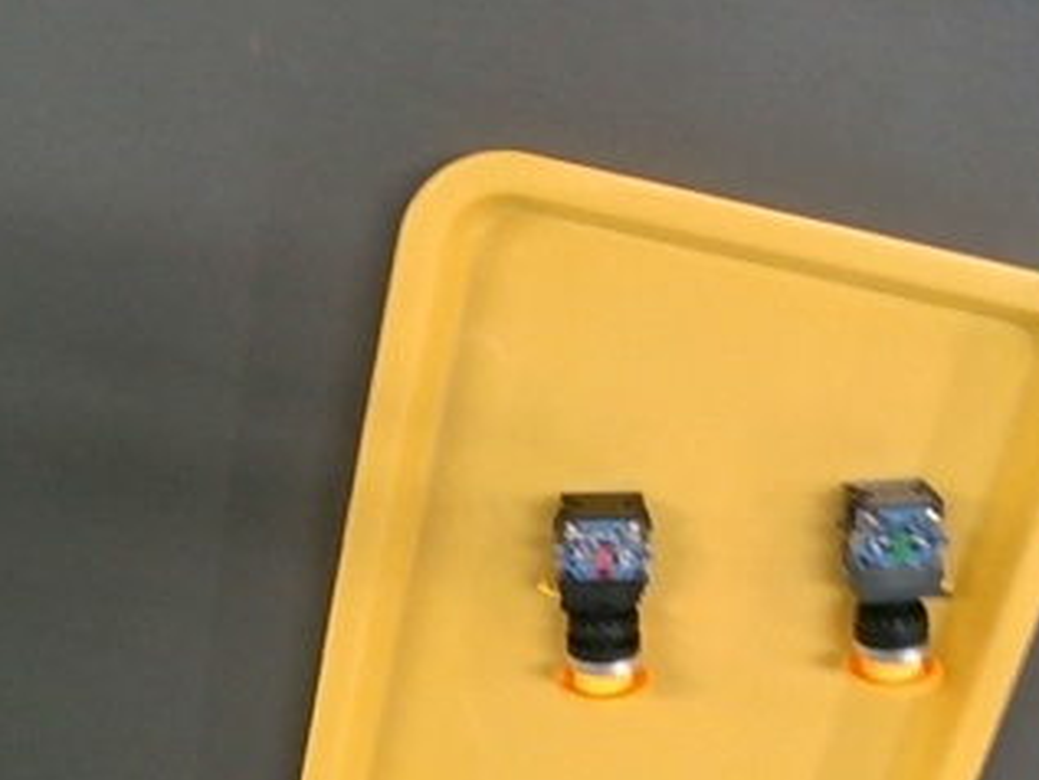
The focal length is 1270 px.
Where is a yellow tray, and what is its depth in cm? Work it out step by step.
Location: (729, 358)
Endpoints: (348, 523), (1015, 678)
Size in pixels = sqrt((1015 - 348)^2 + (678 - 523)^2) = 685 px
Real size ≈ 26.4 cm
Distance from the camera = focal length * real size / size in pixels = 1270 * 26.4 / 685 = 48.9 cm
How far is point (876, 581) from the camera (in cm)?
47.8
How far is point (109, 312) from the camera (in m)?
0.47
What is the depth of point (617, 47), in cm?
44.4
